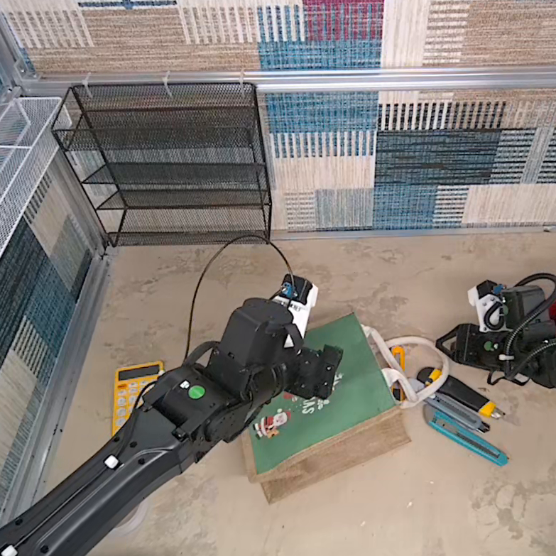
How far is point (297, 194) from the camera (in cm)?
118.9
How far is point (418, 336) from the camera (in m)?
1.051
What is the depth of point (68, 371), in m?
1.053
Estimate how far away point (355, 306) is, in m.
1.103
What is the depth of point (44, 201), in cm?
105.3
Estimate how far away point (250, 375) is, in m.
0.555
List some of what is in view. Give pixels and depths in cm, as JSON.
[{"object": "white wire mesh tray", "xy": [29, 130], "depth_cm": 93.7}, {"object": "black wire mesh shelf", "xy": [155, 162], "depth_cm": 111.4}]
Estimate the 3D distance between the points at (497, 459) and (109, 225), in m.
0.961
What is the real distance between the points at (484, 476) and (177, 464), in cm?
56.9
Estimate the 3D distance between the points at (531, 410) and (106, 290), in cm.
89.1
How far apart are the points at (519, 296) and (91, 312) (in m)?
0.854
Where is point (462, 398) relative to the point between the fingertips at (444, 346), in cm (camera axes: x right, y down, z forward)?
2.8, 9.1, -2.3
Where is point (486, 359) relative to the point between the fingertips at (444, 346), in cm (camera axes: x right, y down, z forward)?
4.6, 1.0, -10.9
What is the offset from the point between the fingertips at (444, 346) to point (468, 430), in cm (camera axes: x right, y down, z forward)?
3.0, 13.9, -5.7
